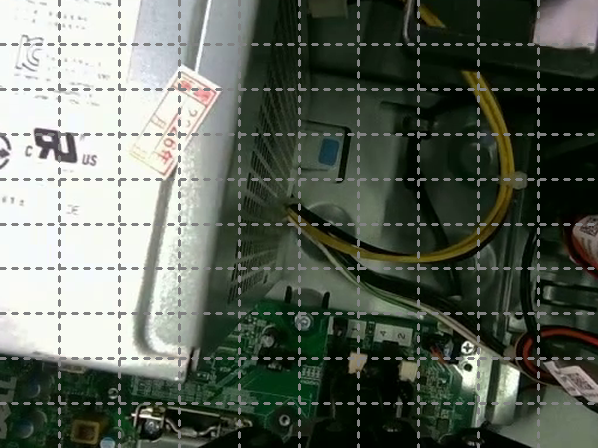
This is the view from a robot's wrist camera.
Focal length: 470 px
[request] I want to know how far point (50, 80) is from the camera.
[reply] In camera coordinates, point (50, 80) has a depth of 6.6 centimetres.
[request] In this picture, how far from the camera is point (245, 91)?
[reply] Point (245, 91) sits 6.7 centimetres from the camera.
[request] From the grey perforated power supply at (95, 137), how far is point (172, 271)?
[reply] In the real scene, the grey perforated power supply at (95, 137) and point (172, 271) are separated by 2.1 centimetres, point to point.
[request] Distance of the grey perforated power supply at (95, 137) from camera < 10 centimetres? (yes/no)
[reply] Yes
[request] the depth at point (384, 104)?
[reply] The estimated depth of point (384, 104) from the camera is 21.7 centimetres.
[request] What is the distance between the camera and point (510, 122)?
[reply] The distance between the lens and point (510, 122) is 21.0 centimetres.
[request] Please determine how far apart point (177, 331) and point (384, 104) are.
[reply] distance from point (177, 331) to point (384, 104) is roughly 17.8 centimetres
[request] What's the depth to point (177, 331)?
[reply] Measured from the camera, point (177, 331) is 6.4 centimetres away.
